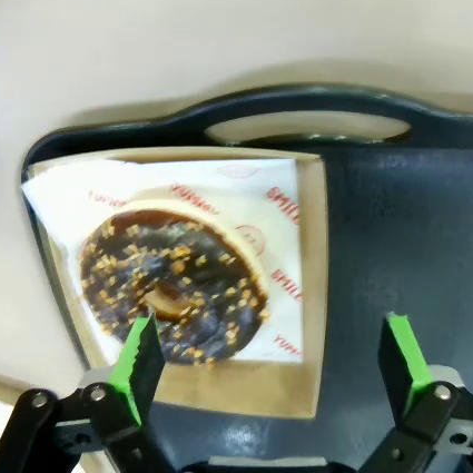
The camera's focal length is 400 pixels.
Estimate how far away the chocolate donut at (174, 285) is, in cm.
18.7
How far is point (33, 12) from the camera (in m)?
0.16
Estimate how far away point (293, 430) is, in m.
0.26
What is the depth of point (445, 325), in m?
0.21
